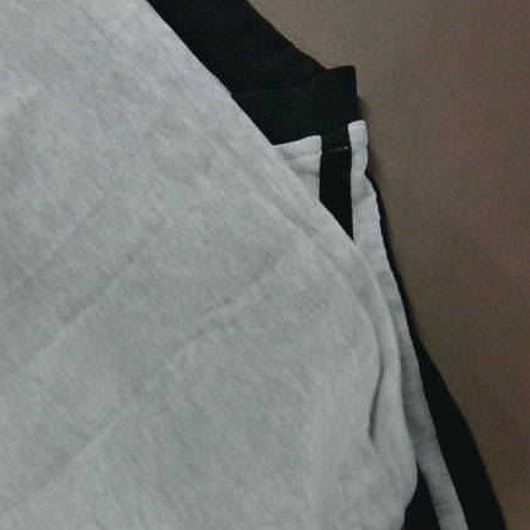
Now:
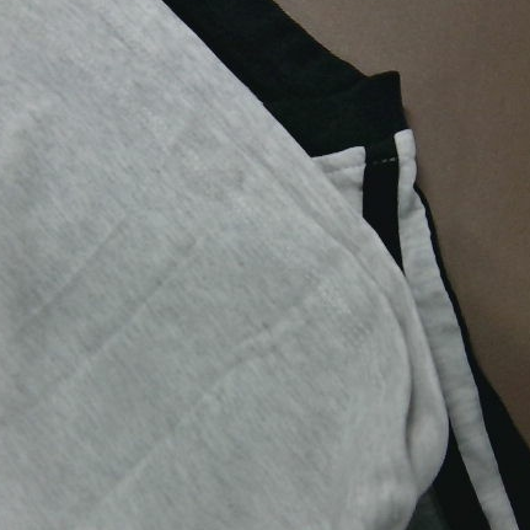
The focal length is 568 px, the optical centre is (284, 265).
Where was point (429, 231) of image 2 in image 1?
[379, 216]
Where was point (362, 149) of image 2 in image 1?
[318, 138]
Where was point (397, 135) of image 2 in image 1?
[350, 125]
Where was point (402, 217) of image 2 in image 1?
[355, 201]
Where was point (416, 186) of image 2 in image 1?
[367, 173]
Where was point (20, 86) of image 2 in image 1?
[8, 74]
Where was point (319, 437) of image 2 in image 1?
[271, 403]
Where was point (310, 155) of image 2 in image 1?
[272, 143]
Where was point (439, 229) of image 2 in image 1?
[389, 212]
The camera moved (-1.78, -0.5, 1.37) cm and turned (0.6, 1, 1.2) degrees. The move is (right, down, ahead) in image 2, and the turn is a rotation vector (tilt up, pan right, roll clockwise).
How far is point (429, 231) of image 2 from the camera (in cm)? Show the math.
Match in image 1: (379, 216)
Lens distortion: small
Without the rotation = (379, 216) rotated by (-0.6, -1, -1.2) degrees = (368, 220)
Parallax in x = 368 - 429 = -61 px
Pixels from centre = 368 - 284 = 84 px
Depth = (focal length × move right - pixels from centre × move ahead) / parallax = (568 × (-1.78) - 84 × 1.37) / (-61) = (-1011.04 - 115.08) / (-61) = -1126.12 / (-61) = 18.5 cm
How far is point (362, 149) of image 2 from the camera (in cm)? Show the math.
Match in image 1: (318, 138)
Lens distortion: small
Without the rotation = (318, 138) rotated by (-0.6, -1, -1.2) degrees = (305, 144)
Parallax in x = 305 - 362 = -57 px
Pixels from centre = 305 - 284 = 21 px
Depth = (focal length × move right - pixels from centre × move ahead) / parallax = (568 × (-1.78) - 21 × 1.37) / (-57) = (-1011.04 - 28.77) / (-57) = -1039.81 / (-57) = 18.2 cm
